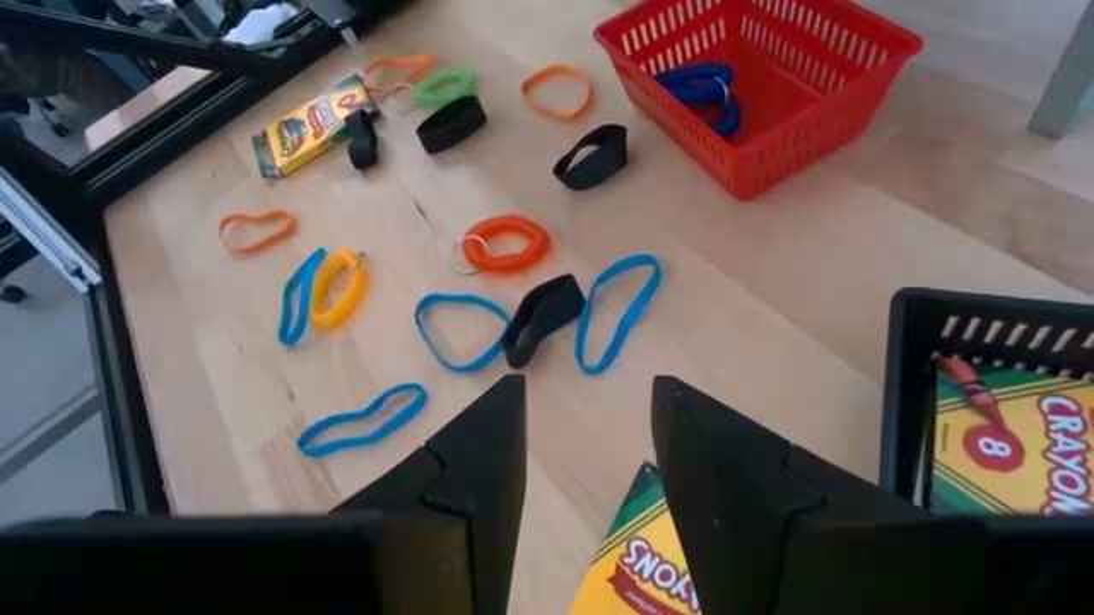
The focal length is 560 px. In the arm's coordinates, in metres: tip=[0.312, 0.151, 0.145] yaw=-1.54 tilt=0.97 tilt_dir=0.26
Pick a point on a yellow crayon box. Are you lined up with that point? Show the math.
Yellow crayon box: pixel (641, 556)
Going straight down, the gripper lands at: (688, 539)
Error right in the image ≈ -0.019 m
Error up in the image ≈ -0.007 m
Image right, in the arm's axes = (cos(yaw), sin(yaw)) = (cos(-1.54), sin(-1.54)) = (0.031, -1.000)
Image up, in the arm's axes = (-sin(yaw), cos(yaw)) = (1.000, 0.031)
Move = error right * image right + error up * image up = -0.019 * (0.031, -1.000) + (-0.007) * (1.000, 0.031) = (-0.008, 0.019) m
New position = tip + move = (0.312, 0.151) + (-0.008, 0.019) = (0.304, 0.170) m
Length of the move = sqrt((-0.008)^2 + 0.019^2) = 0.021 m
Lined up (within 0.02 m)? 0.021 >= 0.02, so no
